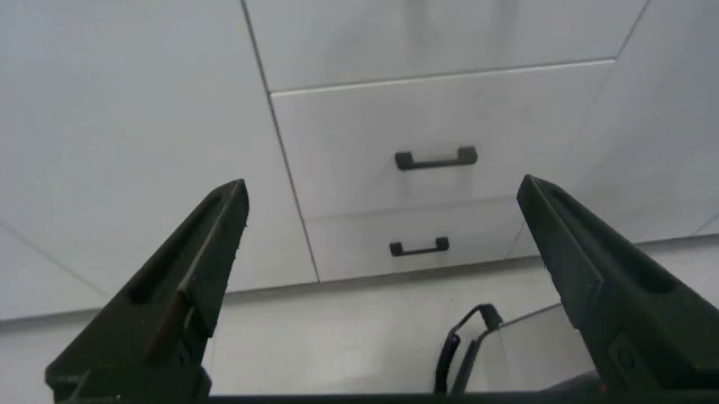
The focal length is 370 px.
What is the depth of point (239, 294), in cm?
82.3
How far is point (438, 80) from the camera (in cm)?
40.6
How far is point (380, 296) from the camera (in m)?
0.808
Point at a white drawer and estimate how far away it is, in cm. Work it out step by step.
Location: (510, 112)
Opposite edges: (287, 157), (580, 124)
Size in the image = √((580 - 287)² + (157 - 124)²) = 295 px
Physical size ≈ 38.4 cm
Distance from the camera = focal length × physical size / size in the image = 370 × 38.4 / 295 = 48.2 cm
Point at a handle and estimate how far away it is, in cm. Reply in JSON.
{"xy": [465, 158], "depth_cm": 48.9}
